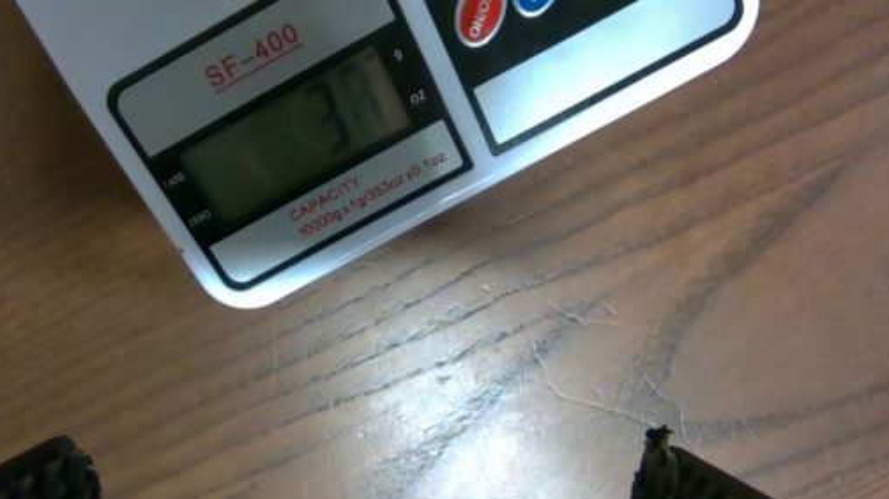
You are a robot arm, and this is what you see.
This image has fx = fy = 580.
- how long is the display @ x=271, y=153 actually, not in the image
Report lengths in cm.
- About 5.1 cm
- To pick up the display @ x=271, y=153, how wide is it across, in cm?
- About 2.1 cm
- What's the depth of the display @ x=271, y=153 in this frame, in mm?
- About 135 mm
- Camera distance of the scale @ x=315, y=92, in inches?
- About 5.2 in
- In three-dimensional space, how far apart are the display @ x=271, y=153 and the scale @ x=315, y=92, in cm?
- About 1.7 cm
